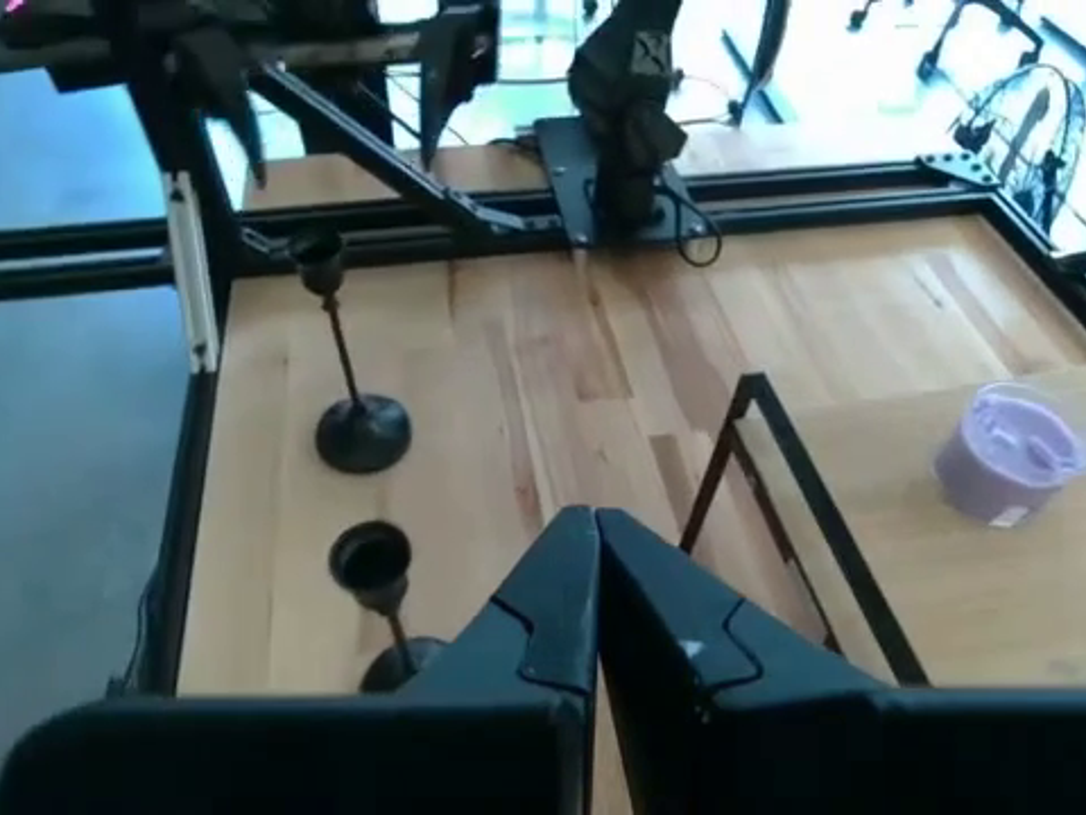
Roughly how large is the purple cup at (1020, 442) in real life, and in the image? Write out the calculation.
Physical span ≈ 6.6 cm
Edges: (955, 508), (1059, 404)
Span in the image = √((1059 − 955)² + (508 − 404)²) = 147 px
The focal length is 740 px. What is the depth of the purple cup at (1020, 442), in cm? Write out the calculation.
Distance from the camera = focal length × physical span ÷ span in the image = 740 × 6.6 ÷ 147 = 33.2 cm
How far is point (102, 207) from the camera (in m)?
2.087
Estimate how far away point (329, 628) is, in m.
0.442
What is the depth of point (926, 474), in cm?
34.6
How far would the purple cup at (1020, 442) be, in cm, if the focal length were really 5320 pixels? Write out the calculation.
Distance from the camera = focal length × physical span ÷ span in the image = 5320 × 6.6 ÷ 147 = 238.9 cm
